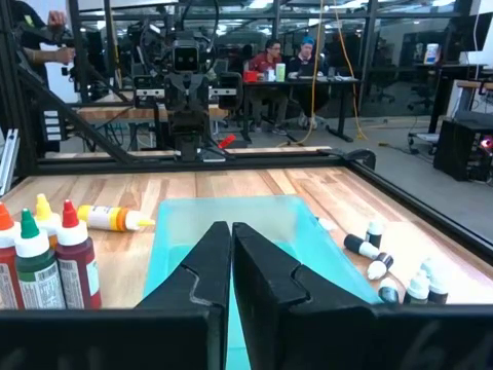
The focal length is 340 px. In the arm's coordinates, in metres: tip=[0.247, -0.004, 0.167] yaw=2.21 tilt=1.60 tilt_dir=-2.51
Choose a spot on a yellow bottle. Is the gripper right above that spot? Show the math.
Yellow bottle: pixel (48, 220)
Going straight down, the gripper lands: below the picture
Gap right in the picture ~ -0.165 m
Gap up in the picture ~ 0.199 m
Picture right, in the arm's axes = (cos(yaw), sin(yaw)) = (cos(2.21), sin(2.21)) = (-0.597, 0.803)
Picture up, in the arm's axes = (-sin(yaw), cos(yaw)) = (-0.803, -0.597)
Move = gap right * picture right + gap up * picture up = -0.165 * (-0.597, 0.803) + 0.199 * (-0.803, -0.597) = (-0.061, -0.251) m
Goal = tip + move = (0.247, -0.004) + (-0.061, -0.251) = (0.186, -0.255) m
Distance to move = sqrt((-0.061)**2 + (-0.251)**2) = 0.258 m
Lined up (within 0.02 m)? 0.258 >= 0.02, so no
